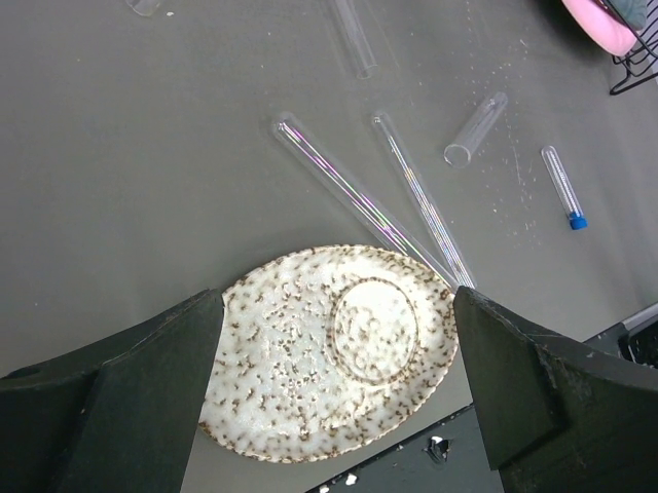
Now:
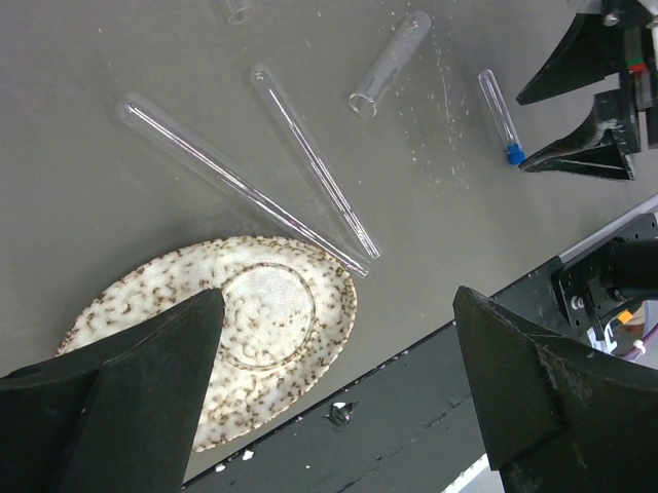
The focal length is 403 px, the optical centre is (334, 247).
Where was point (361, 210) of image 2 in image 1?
[458, 246]
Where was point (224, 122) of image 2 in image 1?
[348, 152]
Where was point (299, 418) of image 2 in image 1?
[400, 447]
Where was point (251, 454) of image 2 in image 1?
[354, 479]
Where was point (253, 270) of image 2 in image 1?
[366, 283]
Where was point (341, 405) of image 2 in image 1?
[439, 440]
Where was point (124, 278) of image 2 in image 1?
[265, 266]
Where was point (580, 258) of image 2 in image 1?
[643, 326]
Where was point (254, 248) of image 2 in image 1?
[371, 260]
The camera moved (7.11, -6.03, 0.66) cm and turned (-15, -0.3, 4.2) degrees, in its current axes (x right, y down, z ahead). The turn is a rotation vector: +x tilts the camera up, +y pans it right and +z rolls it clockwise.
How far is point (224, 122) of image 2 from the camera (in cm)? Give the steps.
In image 1: (348, 152)
Lens distortion: small
With the camera's turn undone = (348, 152) rotated by (15, 0.3, -4.2) degrees = (340, 29)
Disparity in x = 340 - 224 = 116 px
Pixels from centre = 340 - 334 = 6 px
Depth = (focal length · move right - pixels from centre · move ahead) / disparity = (403 · 7.11 - 6 · 0.66) / 116 = (2865.33 - 3.96) / 116 = 2861.37 / 116 = 24.7 cm
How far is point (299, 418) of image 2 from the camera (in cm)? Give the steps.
In image 1: (400, 447)
Lens distortion: small
With the camera's turn undone = (400, 447) rotated by (15, 0.3, -4.2) degrees = (406, 324)
Disparity in x = 406 - 299 = 107 px
Pixels from centre = 406 - 334 = 72 px
Depth = (focal length · move right - pixels from centre · move ahead) / disparity = (403 · 7.11 - 72 · 0.66) / 107 = (2865.33 - 47.52) / 107 = 2817.81 / 107 = 26.3 cm
